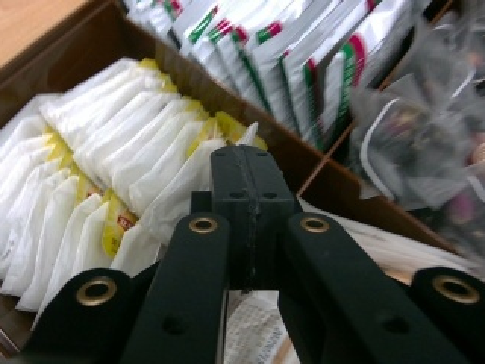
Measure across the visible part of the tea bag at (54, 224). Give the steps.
Real span ≈ 5.6 cm
Edges: (25, 310), (70, 178)
Span in pixels = sqrt((70 - 25)^2 + (310 - 178)^2) = 139 px
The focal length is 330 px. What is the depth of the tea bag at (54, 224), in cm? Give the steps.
Distance from the camera = focal length * real span / span in pixels = 330 * 5.6 / 139 = 13.3 cm
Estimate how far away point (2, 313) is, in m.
0.113
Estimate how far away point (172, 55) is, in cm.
15.7
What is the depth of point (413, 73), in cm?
14.6
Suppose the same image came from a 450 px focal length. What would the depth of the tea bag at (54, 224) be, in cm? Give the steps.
Distance from the camera = focal length * real span / span in pixels = 450 * 5.6 / 139 = 18.1 cm
